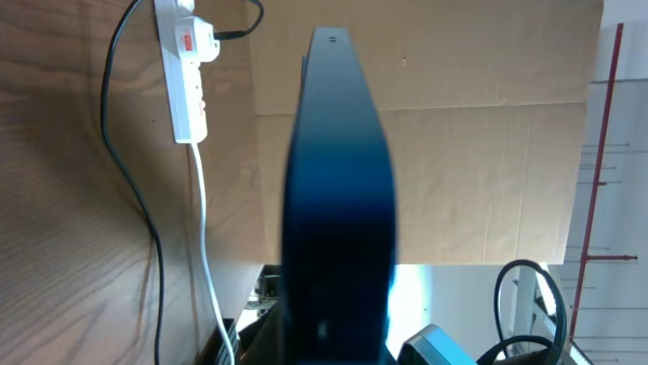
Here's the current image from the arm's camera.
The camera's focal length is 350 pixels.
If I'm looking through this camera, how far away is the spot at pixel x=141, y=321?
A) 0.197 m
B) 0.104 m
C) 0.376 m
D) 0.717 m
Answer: C
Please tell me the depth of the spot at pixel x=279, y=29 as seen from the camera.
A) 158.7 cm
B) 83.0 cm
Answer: B
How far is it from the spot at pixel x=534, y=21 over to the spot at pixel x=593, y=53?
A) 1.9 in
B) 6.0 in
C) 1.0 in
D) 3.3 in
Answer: B
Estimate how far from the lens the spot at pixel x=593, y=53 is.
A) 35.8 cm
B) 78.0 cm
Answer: B
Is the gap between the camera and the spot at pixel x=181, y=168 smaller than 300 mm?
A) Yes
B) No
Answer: B
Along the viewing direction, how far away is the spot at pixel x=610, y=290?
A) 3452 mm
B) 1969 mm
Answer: A
